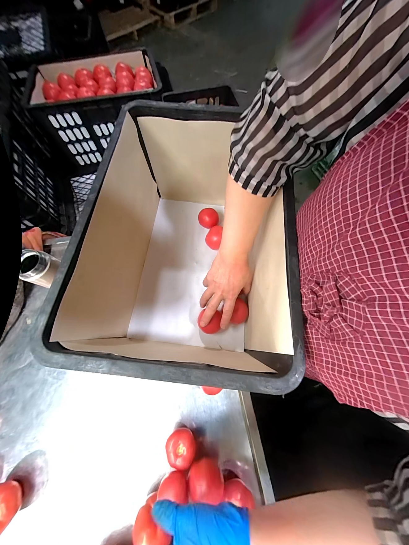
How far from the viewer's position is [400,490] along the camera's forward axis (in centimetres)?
19.8

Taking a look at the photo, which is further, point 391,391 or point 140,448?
point 140,448

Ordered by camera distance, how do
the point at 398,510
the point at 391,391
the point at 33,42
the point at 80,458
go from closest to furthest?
the point at 391,391
the point at 398,510
the point at 80,458
the point at 33,42

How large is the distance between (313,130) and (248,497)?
60.0 centimetres

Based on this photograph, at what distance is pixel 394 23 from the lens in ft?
0.446

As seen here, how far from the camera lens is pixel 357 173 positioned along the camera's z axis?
0.540ft

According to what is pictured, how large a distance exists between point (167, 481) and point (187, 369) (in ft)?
0.991

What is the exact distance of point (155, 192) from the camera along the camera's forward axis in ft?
1.833

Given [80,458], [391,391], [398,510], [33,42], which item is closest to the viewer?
[391,391]

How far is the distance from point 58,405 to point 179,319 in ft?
1.091

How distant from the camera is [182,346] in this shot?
44.1 centimetres

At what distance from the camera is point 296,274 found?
0.823 ft

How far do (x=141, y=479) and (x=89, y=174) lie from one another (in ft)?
3.706

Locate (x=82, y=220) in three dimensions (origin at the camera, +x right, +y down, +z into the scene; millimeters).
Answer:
(-185, -79, 277)

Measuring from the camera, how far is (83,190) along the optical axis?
858mm

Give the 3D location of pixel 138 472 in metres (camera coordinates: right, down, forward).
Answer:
(-0.154, 0.466, 0.427)

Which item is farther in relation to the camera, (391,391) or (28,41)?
(28,41)

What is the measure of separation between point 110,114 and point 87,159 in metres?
0.229

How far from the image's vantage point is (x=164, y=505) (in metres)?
0.252

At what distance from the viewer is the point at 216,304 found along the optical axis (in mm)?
395

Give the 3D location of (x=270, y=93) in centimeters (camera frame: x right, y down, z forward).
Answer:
(7.8, -21.4, 21.8)

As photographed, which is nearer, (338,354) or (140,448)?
(338,354)

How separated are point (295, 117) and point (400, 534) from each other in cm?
44.2
